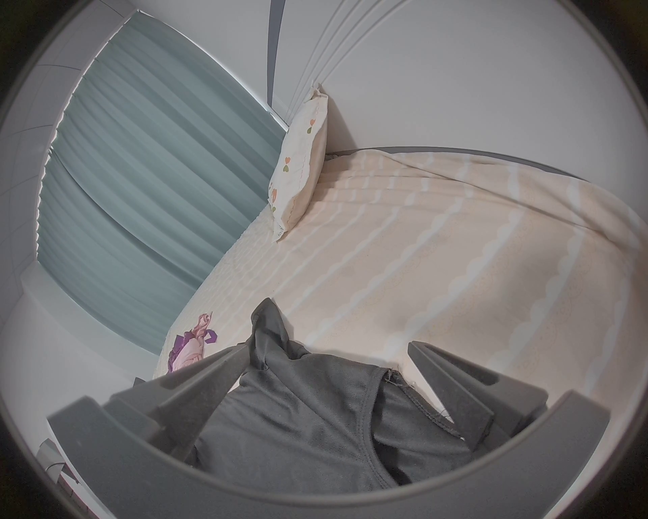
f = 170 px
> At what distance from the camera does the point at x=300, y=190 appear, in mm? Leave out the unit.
447
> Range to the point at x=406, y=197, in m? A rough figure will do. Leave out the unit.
0.27
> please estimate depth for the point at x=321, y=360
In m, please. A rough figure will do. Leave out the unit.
0.17
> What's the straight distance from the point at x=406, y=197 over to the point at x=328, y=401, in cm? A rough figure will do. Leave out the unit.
30
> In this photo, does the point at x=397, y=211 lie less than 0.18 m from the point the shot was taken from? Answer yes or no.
no
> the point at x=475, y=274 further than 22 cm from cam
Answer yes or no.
no
